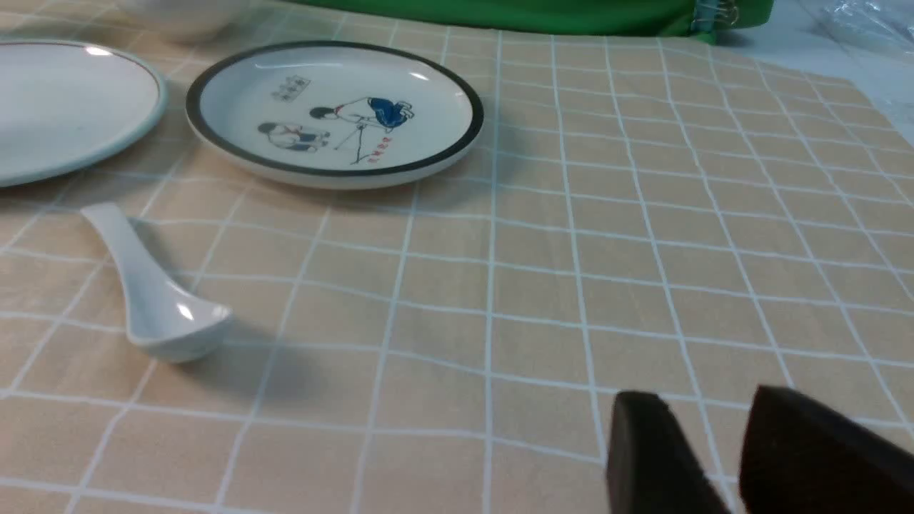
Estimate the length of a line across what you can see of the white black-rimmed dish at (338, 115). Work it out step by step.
Actual size ≈ 18.8 cm
Edges: (187, 115), (483, 115)
Apparent size = 483 - 187 = 296 px
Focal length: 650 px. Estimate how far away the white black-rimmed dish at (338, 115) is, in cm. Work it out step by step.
Distance = focal length * actual size / apparent size = 650 * 18.8 / 296 = 41.3 cm
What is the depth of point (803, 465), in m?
0.096
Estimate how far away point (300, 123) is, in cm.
44.2
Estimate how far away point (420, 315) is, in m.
0.324
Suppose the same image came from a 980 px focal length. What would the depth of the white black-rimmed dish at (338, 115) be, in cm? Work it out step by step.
Distance = focal length * actual size / apparent size = 980 * 18.8 / 296 = 62.2 cm
